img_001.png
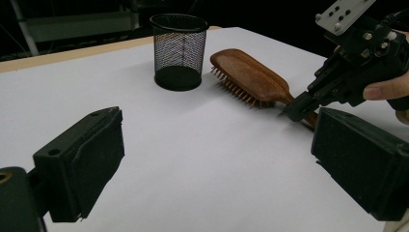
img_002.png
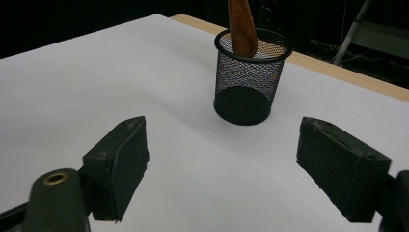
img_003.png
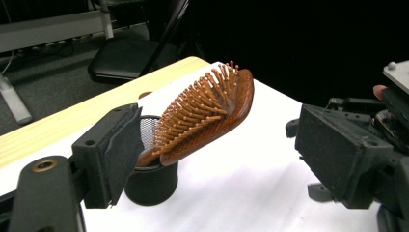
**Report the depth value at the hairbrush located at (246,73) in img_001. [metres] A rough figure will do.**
It's about 0.33 meters away.

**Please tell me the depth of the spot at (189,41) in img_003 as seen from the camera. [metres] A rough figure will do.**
It's roughly 1.53 meters from the lens.

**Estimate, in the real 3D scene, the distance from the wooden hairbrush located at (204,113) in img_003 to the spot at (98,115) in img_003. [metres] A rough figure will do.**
They're about 0.35 meters apart.

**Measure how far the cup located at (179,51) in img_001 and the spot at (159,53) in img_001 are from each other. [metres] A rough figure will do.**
Approximately 0.03 meters.

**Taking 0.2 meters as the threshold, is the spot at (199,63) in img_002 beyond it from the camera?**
Yes

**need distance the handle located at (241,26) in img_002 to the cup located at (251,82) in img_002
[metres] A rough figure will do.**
0.06 meters

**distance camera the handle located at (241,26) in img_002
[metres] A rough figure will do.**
I'd estimate 0.22 meters.

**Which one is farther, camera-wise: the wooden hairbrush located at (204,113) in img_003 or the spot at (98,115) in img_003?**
The spot at (98,115) in img_003, it's more distant.

